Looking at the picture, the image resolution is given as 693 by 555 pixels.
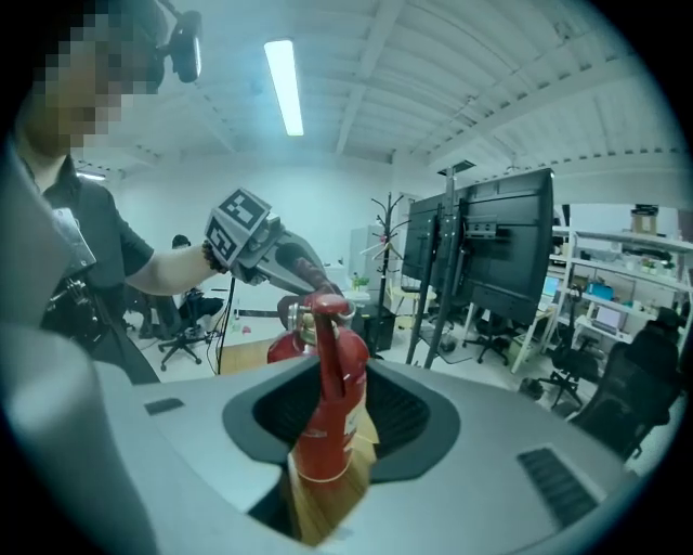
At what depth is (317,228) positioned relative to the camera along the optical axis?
2.40m

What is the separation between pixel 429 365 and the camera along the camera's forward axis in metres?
0.94

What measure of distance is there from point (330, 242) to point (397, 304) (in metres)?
1.35

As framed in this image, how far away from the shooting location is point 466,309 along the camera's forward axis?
2.79 meters

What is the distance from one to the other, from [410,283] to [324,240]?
1.42 m

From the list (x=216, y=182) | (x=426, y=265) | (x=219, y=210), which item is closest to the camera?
(x=219, y=210)

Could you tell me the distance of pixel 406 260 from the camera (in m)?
1.48

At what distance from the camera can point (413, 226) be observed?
4.549 feet

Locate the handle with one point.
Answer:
(329, 352)

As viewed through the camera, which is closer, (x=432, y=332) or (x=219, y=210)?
(x=219, y=210)

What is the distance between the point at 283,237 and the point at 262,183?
101.49 inches

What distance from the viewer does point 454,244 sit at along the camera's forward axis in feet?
2.62

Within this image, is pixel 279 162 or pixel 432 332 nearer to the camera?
pixel 432 332

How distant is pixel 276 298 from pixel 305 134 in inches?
102.24

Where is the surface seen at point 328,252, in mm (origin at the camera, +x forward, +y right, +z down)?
(2490, -246, -351)

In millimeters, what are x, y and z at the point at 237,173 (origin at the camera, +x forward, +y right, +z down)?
(2048, -1673, -1580)

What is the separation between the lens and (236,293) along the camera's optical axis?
239.1 cm

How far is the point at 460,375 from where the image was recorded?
1.36 meters
